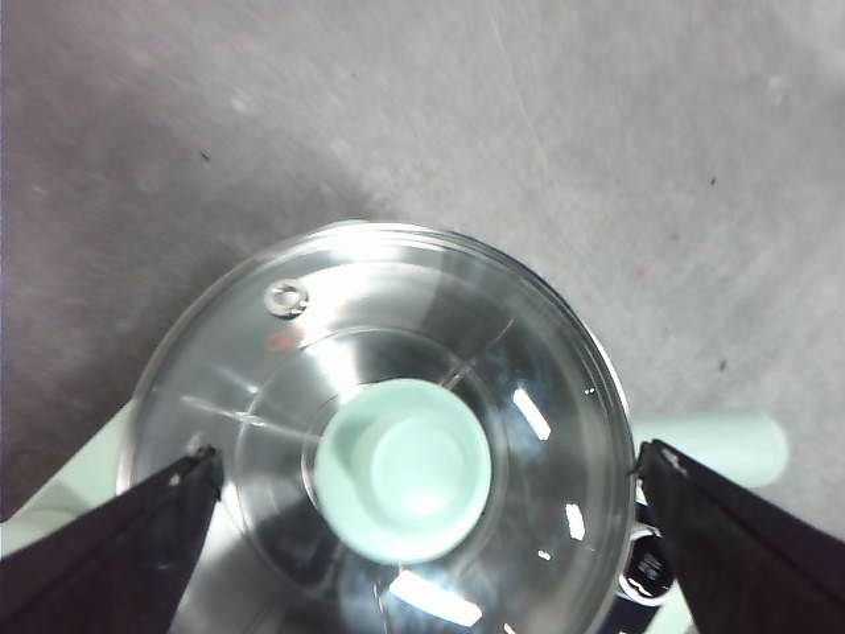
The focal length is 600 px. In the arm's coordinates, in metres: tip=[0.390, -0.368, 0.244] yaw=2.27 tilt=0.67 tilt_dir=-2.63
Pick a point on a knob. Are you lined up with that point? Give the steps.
Knob: at (402, 468)
Going straight down, the gripper lands at: (423, 468)
Error right in the picture ≈ -0.005 m
Error up in the picture ≈ 0.000 m
Picture right, in the arm's axes = (cos(yaw), sin(yaw)) = (cos(2.27), sin(2.27)) = (-0.644, 0.765)
Picture up, in the arm's axes = (-sin(yaw), cos(yaw)) = (-0.765, -0.644)
Move = error right × picture right + error up × picture up = -0.005 × (-0.644, 0.765) + 0.000 × (-0.765, -0.644) = (0.003, -0.004) m
Target = tip + move = (0.390, -0.368) + (0.003, -0.004) = (0.393, -0.372) m
Distance to move = √(0.003² + (-0.004)²) = 0.005 m
Lined up (within 0.02 m)? 0.005 < 0.02, so yes
